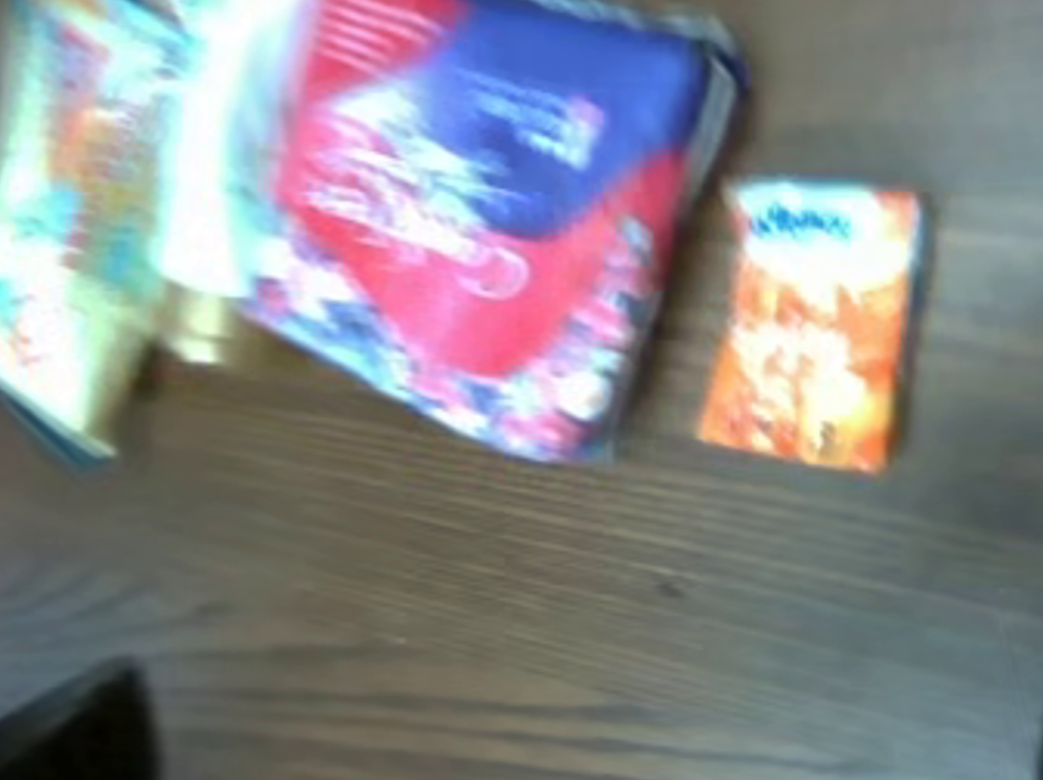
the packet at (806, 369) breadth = 1.7 in
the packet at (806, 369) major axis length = 2.9 in
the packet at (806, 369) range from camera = 10.4 in
